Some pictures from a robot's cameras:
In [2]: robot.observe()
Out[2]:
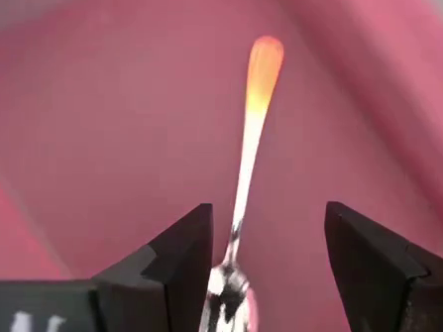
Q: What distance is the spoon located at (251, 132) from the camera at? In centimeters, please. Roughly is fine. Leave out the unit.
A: 18
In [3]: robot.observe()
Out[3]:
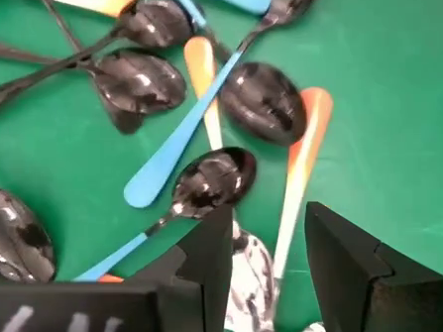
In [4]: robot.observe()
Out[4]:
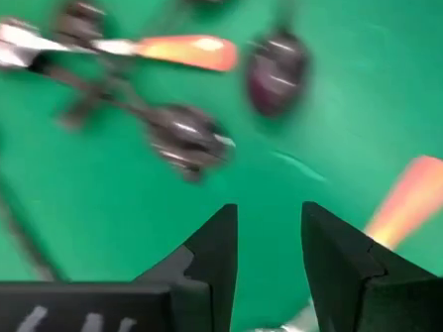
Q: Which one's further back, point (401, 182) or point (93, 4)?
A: point (93, 4)
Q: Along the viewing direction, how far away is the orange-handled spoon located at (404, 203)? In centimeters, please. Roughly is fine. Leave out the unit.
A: 19
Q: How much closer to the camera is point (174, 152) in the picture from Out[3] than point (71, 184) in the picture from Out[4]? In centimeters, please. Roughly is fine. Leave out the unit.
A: 4
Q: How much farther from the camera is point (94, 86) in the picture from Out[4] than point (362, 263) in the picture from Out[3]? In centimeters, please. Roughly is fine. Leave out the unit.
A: 17
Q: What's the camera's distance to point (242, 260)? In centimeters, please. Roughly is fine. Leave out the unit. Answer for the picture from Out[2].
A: 17
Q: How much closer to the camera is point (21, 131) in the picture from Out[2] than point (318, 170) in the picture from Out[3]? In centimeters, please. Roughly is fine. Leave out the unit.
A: 3
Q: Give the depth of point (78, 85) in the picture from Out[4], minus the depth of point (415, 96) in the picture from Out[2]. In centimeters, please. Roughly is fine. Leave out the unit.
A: 8
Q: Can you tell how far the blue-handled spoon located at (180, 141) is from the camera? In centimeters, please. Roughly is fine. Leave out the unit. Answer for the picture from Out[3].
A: 20
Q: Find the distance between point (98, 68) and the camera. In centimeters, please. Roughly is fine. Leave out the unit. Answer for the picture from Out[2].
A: 17
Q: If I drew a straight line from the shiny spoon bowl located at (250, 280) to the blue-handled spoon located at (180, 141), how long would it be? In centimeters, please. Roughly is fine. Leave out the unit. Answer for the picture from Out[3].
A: 9
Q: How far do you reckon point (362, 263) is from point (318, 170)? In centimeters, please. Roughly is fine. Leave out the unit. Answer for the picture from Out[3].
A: 13
